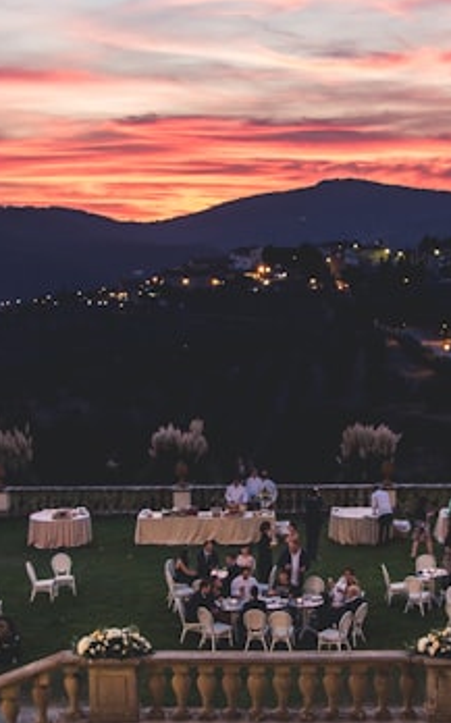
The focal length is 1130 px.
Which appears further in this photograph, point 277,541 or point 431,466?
point 431,466

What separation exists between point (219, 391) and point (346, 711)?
65845mm

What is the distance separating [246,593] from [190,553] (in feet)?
19.6

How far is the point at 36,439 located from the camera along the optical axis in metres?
36.2

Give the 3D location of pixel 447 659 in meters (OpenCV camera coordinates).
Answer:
(2.19, 2.93, 10.78)

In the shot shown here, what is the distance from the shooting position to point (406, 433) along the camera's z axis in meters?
62.9

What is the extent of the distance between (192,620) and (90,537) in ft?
24.6

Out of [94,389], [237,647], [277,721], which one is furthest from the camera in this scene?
[94,389]

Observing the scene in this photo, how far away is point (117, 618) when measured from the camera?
17506 mm

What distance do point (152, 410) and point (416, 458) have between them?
2032cm

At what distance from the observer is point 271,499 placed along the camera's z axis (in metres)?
24.6

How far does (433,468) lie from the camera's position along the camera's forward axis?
58570mm

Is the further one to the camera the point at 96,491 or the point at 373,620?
the point at 96,491

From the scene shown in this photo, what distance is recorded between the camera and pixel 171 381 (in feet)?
254

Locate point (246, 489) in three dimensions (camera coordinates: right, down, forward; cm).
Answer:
(45, 279, 2440)

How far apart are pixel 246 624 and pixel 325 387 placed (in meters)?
62.4

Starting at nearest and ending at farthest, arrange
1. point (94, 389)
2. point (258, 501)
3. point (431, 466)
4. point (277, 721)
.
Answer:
point (277, 721) → point (258, 501) → point (431, 466) → point (94, 389)

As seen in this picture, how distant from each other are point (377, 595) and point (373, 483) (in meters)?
8.34

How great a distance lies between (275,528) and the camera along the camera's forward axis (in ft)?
66.3

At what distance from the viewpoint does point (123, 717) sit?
1102cm

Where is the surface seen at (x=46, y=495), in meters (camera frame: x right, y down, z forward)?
(-4.10, 3.11, 26.10)

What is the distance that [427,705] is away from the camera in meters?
11.1

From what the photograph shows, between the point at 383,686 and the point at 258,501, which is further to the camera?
the point at 258,501
